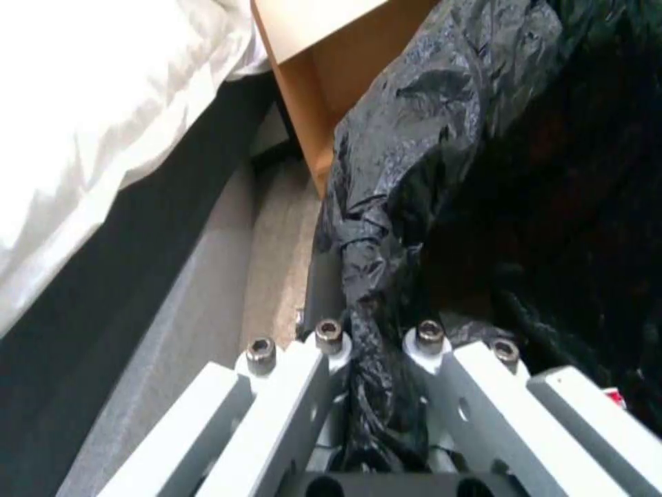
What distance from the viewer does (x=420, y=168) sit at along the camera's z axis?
11.7 centimetres

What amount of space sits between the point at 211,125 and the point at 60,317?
345 millimetres

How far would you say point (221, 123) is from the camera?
616 millimetres

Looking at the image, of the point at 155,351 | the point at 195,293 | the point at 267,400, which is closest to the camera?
the point at 267,400

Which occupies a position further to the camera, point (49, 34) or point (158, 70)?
point (158, 70)

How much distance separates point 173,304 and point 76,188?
0.583 feet

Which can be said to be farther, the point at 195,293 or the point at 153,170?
the point at 195,293

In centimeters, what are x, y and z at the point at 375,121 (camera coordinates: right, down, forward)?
(1.6, -3.7, 12.9)

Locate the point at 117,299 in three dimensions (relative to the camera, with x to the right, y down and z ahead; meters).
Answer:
(-0.241, 0.039, 0.374)

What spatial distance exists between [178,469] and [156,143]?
1.349 ft

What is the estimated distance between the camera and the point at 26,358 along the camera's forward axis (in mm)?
278

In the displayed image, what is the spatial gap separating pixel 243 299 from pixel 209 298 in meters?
0.15

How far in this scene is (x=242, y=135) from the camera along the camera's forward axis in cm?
71.4

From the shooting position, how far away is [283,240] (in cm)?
81.2

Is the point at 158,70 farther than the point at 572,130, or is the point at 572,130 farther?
the point at 158,70

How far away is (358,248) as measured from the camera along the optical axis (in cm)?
11.5

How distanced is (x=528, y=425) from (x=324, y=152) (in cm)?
80.5

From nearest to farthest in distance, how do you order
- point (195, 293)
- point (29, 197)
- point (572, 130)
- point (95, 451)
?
point (572, 130) < point (29, 197) < point (95, 451) < point (195, 293)

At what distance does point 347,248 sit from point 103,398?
351 millimetres

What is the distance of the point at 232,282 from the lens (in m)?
0.66

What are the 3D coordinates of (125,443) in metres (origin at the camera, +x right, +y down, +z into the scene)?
(-0.208, 0.144, 0.335)

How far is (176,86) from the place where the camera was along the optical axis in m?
0.46

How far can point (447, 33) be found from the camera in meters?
0.13
